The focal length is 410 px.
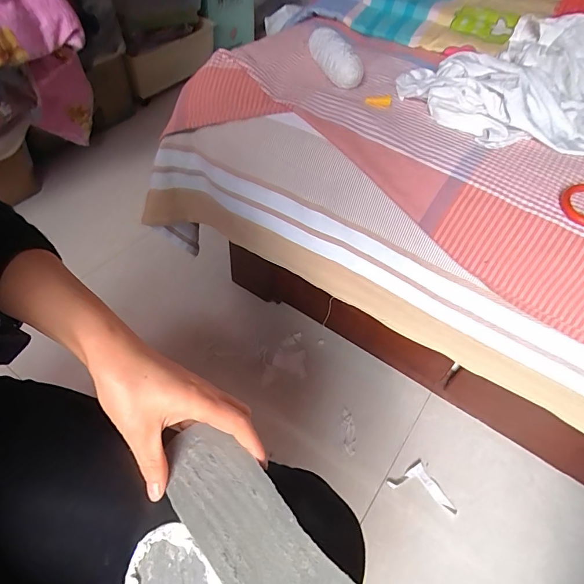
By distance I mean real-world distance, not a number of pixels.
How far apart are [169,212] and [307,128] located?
0.956 ft

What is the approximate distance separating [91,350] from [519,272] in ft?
1.42

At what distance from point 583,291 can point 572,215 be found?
0.276 ft

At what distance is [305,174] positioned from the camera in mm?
562

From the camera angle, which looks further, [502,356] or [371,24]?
[371,24]

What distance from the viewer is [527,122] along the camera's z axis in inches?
20.92

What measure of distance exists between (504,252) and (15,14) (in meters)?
0.84

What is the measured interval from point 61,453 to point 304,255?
0.40 meters

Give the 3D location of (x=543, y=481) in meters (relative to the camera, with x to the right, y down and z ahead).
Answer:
(0.470, 0.355, 0.764)

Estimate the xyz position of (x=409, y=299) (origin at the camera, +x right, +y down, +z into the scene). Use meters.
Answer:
(0.163, 0.011, 0.567)

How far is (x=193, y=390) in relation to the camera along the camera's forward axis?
0.975 feet

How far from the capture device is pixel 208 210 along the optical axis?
0.68 meters

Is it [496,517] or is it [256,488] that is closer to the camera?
[256,488]

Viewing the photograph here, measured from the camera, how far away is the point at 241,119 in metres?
0.58

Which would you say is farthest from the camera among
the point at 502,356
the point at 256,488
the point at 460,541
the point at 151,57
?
the point at 151,57

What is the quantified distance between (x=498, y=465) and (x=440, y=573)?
0.747 ft

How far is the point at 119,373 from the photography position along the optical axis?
0.939ft

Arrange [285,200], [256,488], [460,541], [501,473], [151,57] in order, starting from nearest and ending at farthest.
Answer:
[256,488]
[285,200]
[460,541]
[501,473]
[151,57]

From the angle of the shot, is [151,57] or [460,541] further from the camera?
[151,57]

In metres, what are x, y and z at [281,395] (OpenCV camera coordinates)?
(-0.023, 0.222, 0.871)

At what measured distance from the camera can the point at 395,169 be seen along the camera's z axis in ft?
1.67

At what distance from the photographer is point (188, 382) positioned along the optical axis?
30.0cm

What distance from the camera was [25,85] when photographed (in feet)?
2.81
